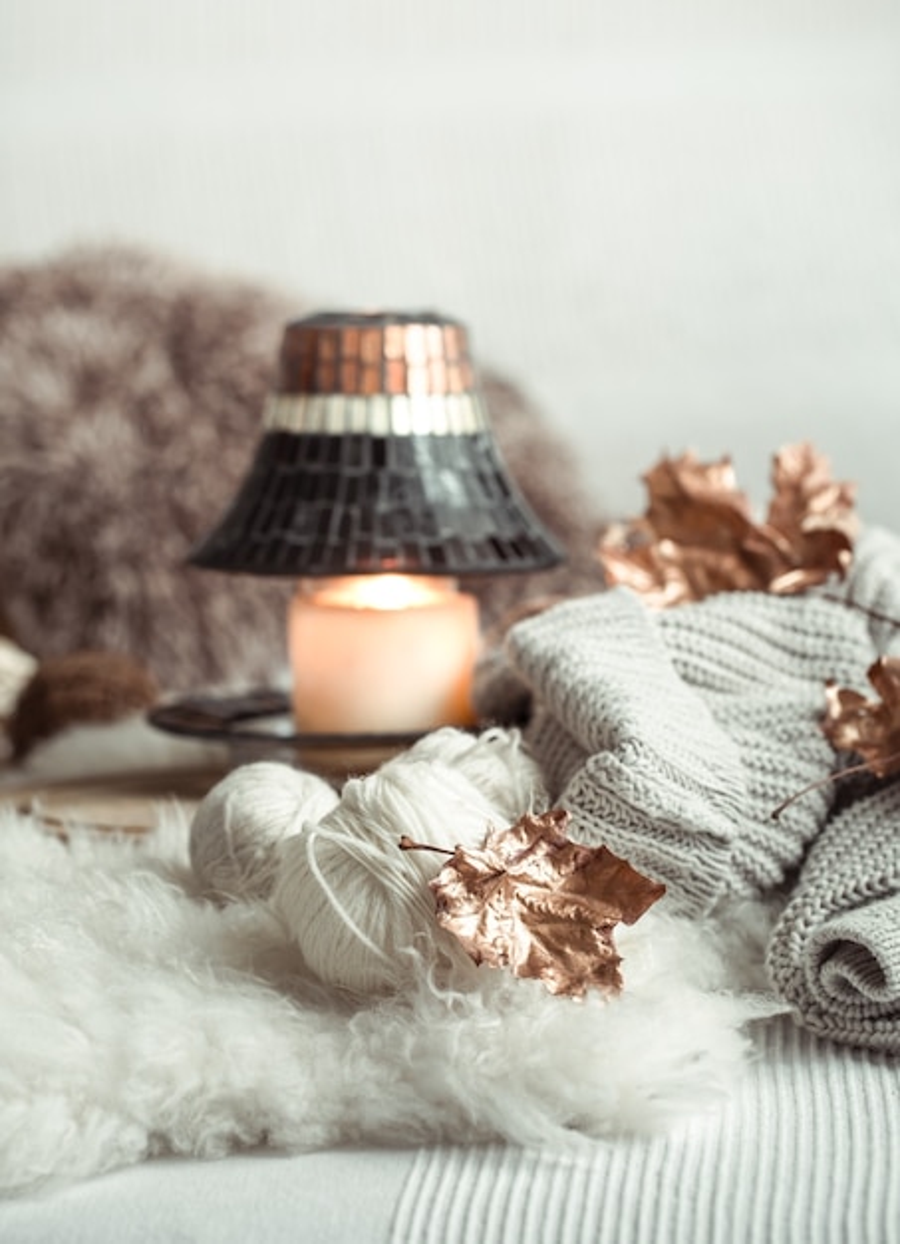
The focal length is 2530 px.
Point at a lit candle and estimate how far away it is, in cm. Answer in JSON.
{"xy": [382, 654], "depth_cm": 103.7}
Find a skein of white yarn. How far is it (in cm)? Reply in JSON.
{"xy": [384, 881], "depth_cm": 81.3}
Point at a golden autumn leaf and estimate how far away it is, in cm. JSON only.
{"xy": [543, 905], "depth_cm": 80.9}
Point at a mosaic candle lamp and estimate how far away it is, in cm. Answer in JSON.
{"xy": [378, 519], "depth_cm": 102.9}
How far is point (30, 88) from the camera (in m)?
1.367
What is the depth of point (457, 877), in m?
0.802
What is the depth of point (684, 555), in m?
1.025
